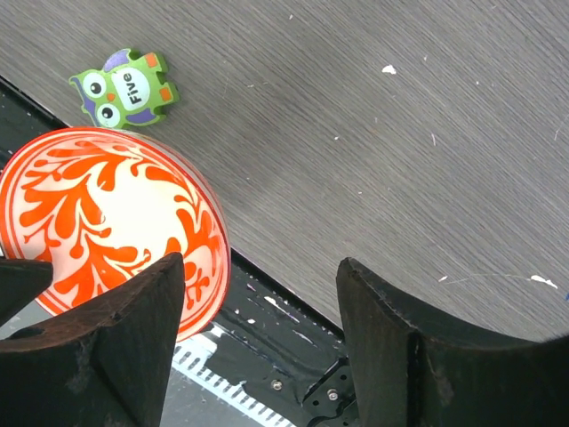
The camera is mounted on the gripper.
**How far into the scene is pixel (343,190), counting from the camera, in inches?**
Depth: 12.7 in.

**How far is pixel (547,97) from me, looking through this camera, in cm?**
It's roughly 30.2 cm from the lens.

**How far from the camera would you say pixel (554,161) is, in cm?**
About 31.7 cm.

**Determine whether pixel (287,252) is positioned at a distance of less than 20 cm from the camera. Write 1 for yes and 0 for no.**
0

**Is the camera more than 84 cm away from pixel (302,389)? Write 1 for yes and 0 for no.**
0

